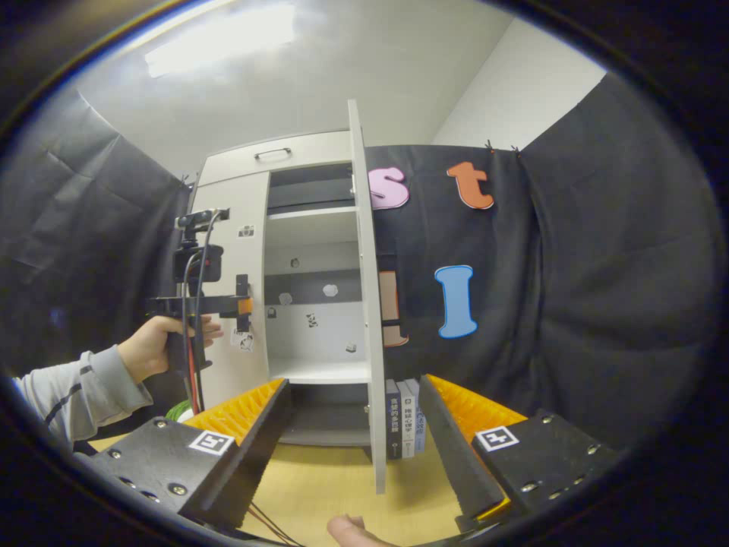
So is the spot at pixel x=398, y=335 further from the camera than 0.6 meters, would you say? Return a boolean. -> true
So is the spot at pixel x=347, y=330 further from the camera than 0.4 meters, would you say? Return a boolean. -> true
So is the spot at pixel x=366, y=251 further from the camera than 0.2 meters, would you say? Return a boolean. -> true
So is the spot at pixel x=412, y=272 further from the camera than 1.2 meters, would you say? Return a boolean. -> false
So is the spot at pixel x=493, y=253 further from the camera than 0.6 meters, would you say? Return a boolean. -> true
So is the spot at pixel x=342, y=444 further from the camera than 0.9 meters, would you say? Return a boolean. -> false
